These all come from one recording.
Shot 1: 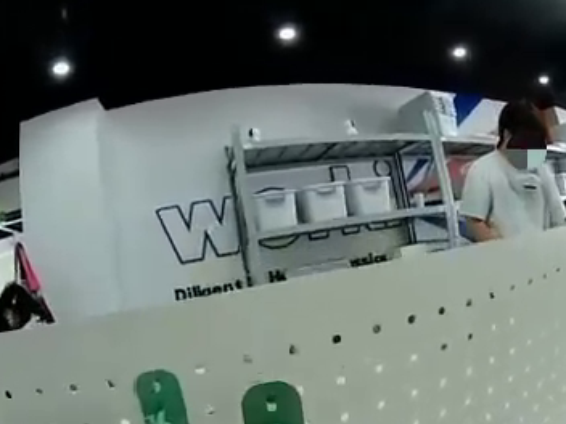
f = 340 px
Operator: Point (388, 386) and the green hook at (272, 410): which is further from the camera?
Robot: point (388, 386)
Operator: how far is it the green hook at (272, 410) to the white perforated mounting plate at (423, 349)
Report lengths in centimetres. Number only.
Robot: 12.2
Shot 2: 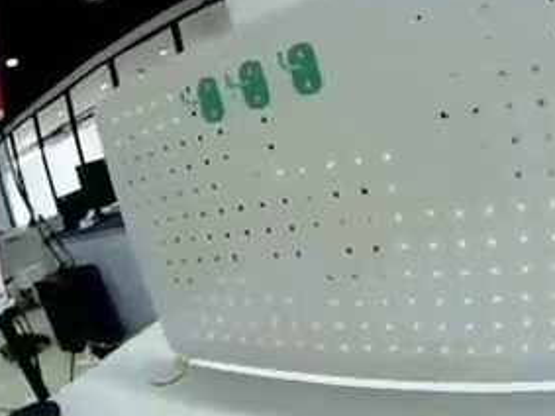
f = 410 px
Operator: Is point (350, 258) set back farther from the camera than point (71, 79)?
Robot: No.
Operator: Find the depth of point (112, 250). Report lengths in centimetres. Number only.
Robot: 230.0
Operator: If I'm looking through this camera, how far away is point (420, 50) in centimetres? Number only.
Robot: 28.3
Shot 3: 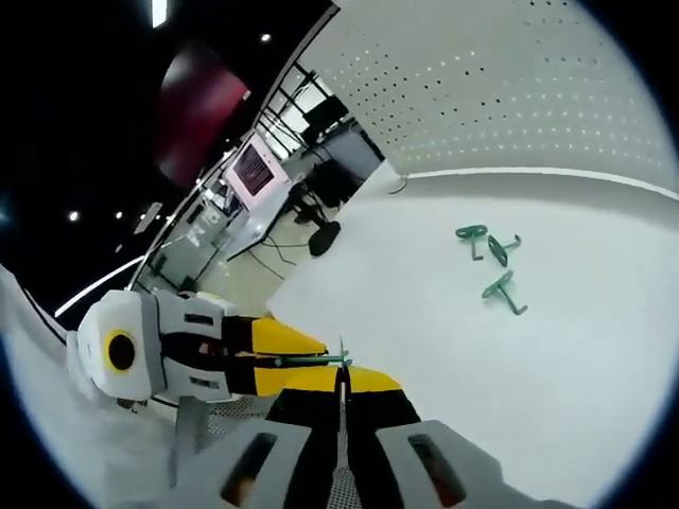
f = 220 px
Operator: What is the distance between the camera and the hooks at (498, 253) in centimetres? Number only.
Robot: 21.0
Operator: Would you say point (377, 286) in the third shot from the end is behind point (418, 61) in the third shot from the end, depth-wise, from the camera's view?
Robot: No.
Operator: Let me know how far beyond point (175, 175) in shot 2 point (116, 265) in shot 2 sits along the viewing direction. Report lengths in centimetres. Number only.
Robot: 188.3
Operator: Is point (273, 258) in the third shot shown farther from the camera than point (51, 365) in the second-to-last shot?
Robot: Yes.
